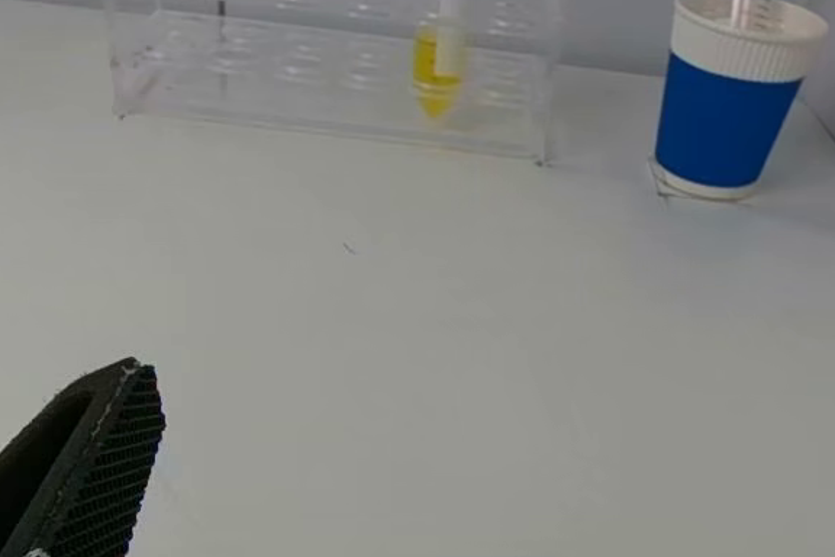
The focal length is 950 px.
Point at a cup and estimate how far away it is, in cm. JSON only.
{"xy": [735, 64], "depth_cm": 45.9}
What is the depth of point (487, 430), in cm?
33.9
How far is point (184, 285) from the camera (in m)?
0.39
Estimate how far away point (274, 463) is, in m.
0.31
